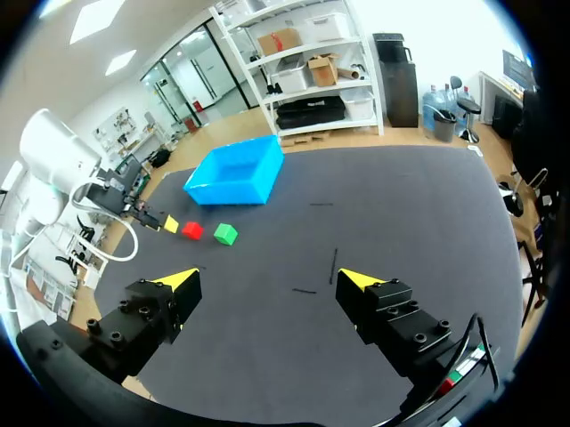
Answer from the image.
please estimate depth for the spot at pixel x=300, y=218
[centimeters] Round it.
35 cm
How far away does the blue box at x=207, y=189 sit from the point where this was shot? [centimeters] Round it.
42 cm
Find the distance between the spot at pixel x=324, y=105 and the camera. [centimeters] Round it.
165 cm
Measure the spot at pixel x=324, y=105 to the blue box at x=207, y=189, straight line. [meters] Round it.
1.71 m
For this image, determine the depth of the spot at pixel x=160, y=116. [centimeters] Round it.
378 cm
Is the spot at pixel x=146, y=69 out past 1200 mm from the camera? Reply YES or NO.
YES
